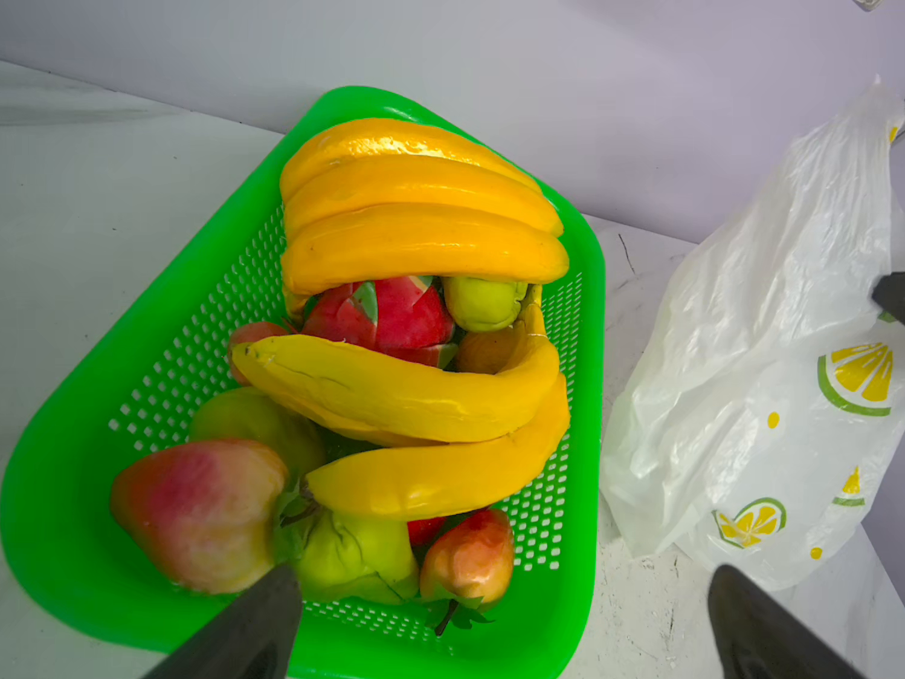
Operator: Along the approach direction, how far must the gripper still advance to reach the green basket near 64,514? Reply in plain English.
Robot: About 53 mm along the axis.
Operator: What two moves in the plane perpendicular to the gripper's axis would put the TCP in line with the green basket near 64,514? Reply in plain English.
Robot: It's 166 mm left and 31 mm down.
